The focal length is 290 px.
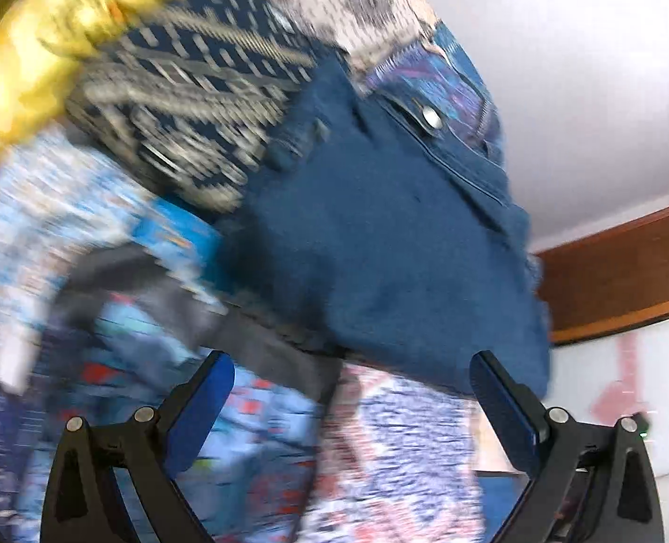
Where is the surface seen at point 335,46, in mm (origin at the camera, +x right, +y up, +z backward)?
(-4, 304, -307)

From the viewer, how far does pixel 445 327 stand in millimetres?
190

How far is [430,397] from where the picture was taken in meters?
0.191

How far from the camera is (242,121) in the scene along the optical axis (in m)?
0.177

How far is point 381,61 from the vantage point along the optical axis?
1.193 ft

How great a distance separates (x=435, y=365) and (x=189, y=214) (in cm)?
19.1

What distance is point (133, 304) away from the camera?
0.131 metres

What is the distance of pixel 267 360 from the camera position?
0.486ft

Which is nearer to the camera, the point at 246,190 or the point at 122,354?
the point at 122,354

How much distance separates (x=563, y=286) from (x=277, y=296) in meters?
2.190

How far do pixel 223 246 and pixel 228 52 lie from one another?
15.7 cm

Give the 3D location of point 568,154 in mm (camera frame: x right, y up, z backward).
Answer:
(1353, 698, -1180)

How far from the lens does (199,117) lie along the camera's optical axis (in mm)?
155

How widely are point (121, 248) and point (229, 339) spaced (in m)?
0.082

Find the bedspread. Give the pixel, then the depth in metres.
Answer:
(398, 464), 0.149 metres

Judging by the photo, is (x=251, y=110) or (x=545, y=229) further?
(x=545, y=229)

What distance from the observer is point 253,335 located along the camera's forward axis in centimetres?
15.1

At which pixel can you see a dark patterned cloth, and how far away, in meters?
(186, 110), 0.148 meters

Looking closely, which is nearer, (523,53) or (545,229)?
(523,53)
